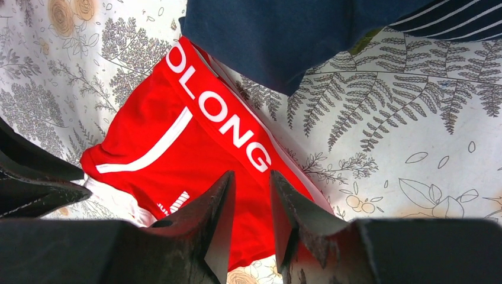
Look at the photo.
- remaining end effector advance to the underwear at column 187, row 134 (cm): 6
- hand lateral shift for the underwear at column 187, row 134 (cm; positive means left): 5
